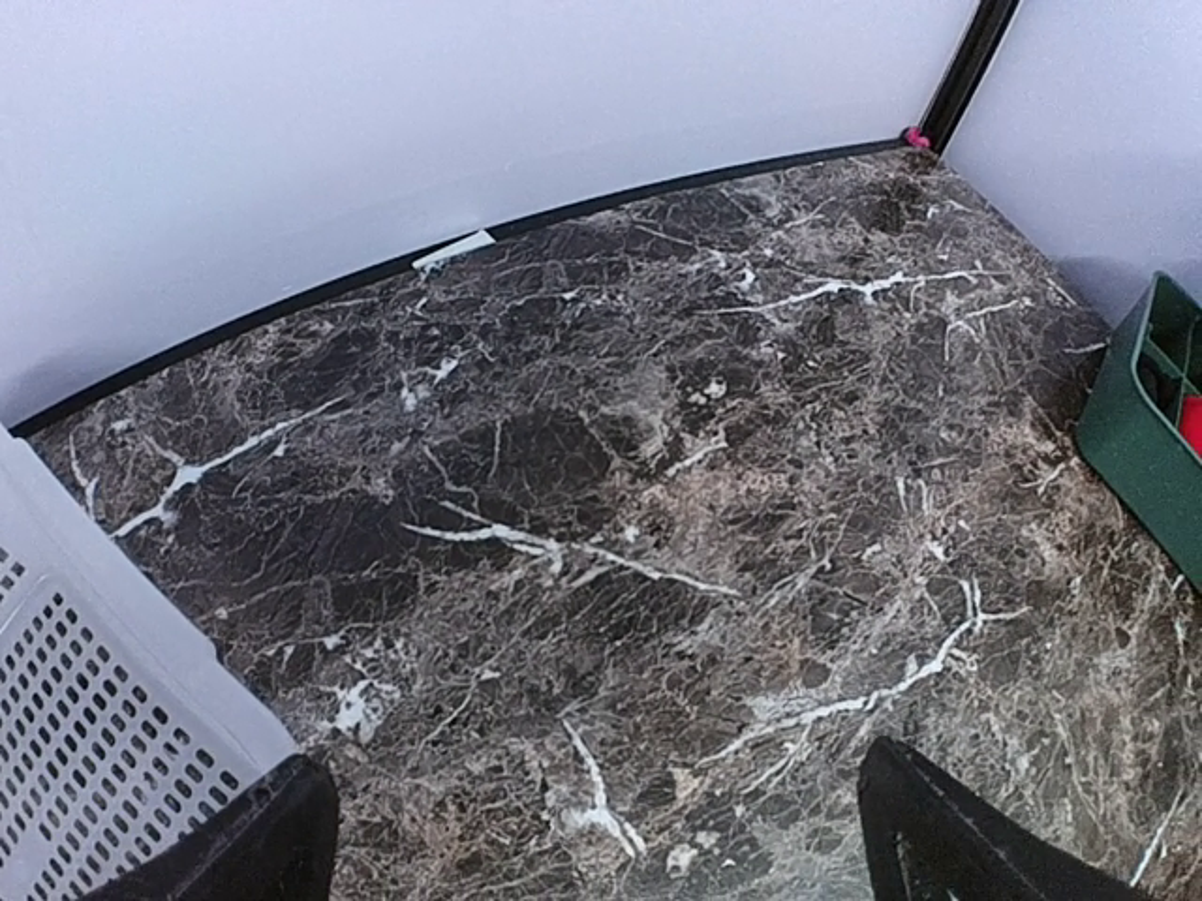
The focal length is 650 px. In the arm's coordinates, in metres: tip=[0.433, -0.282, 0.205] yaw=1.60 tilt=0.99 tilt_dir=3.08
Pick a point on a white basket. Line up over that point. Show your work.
White basket: pixel (132, 736)
Going straight down, the gripper lands at: (542, 811)
Error right in the picture ≈ -0.197 m
Error up in the picture ≈ 0.010 m
Picture right, in the arm's axes = (cos(yaw), sin(yaw)) = (cos(1.60), sin(1.60)) = (-0.029, 1.000)
Picture up, in the arm's axes = (-sin(yaw), cos(yaw)) = (-1.000, -0.029)
Move = error right × picture right + error up × picture up = -0.197 × (-0.029, 1.000) + 0.010 × (-1.000, -0.029) = (-0.004, -0.197) m
Goal = tip + move = (0.433, -0.282) + (-0.004, -0.197) = (0.429, -0.479) m
Length of the move = √((-0.004)² + (-0.197)²) = 0.197 m
Already lined up (within 0.02 m)? 0.197 ≥ 0.02, so no
